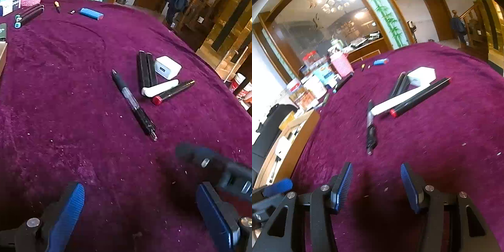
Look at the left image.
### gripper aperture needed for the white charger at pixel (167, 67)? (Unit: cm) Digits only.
5.4

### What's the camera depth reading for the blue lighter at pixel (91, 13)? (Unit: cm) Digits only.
44.4

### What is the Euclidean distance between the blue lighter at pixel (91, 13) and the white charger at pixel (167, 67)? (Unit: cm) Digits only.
31.2

